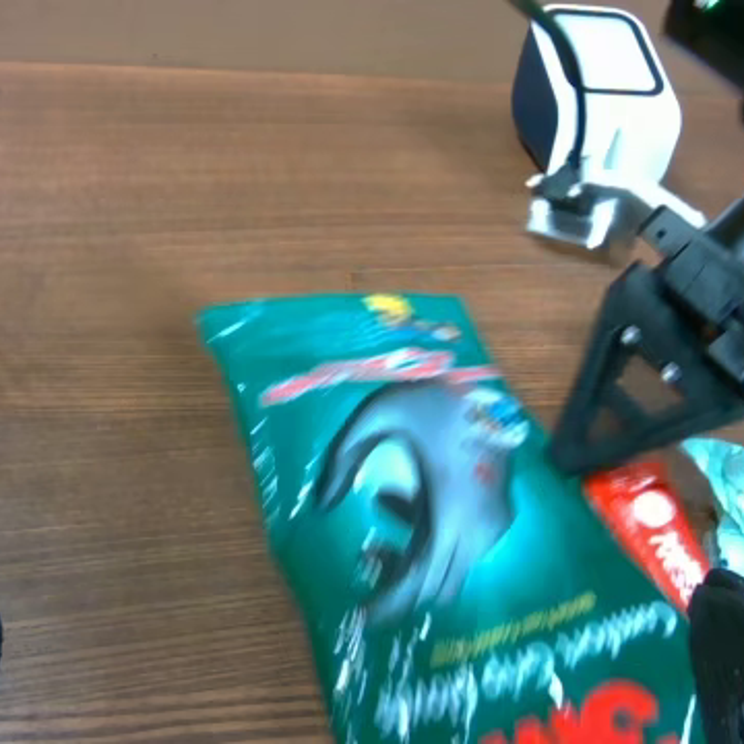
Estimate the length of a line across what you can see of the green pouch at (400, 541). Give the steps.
Physical span ≈ 12.0 cm
Edge pixels: (288, 578), (578, 483)
Apparent span = √((578 − 288)² + (578 − 483)²) = 305 px
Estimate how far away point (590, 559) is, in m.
0.243
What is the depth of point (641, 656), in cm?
22.1
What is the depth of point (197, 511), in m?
0.259
